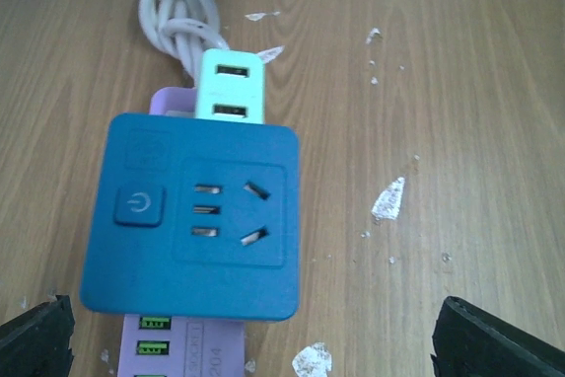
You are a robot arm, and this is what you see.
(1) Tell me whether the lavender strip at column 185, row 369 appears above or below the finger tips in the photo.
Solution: below
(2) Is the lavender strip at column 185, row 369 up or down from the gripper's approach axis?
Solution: down
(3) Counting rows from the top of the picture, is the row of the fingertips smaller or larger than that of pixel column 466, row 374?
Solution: smaller
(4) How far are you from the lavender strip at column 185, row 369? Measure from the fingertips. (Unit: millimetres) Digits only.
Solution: 52
